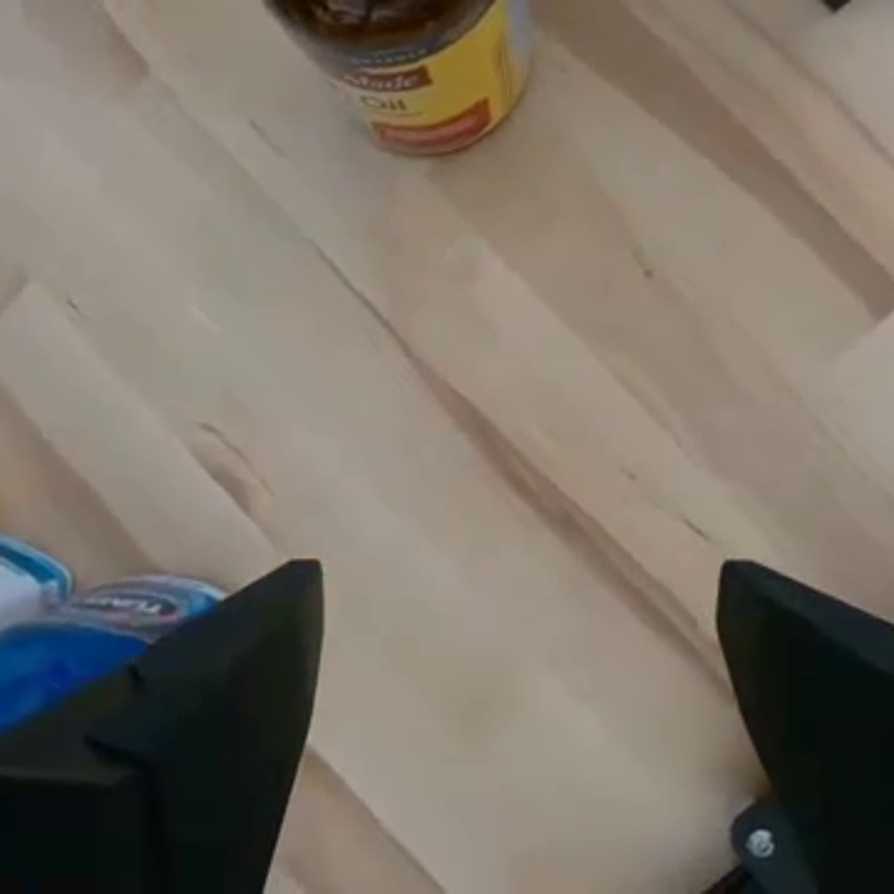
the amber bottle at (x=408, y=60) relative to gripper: left 2.3 cm; up 7.7 cm; forward 13.6 cm
